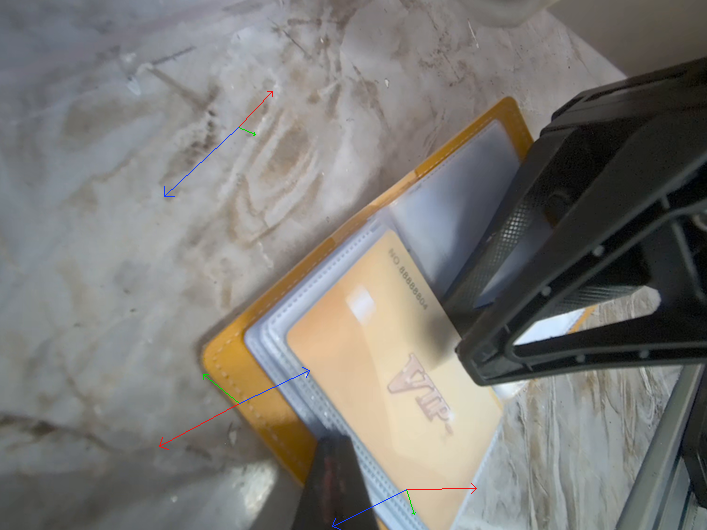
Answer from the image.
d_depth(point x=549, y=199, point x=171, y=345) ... 3.9 centimeters.
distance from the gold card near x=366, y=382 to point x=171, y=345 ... 5.7 centimeters.
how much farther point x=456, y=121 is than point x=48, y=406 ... 12.3 centimeters.
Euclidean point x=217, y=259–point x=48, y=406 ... 4.9 centimeters.
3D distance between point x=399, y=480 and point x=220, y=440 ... 5.8 centimeters.
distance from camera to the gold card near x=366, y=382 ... 9.9 centimeters.
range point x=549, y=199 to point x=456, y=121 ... 8.7 centimeters.
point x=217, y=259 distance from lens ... 9.2 centimeters.
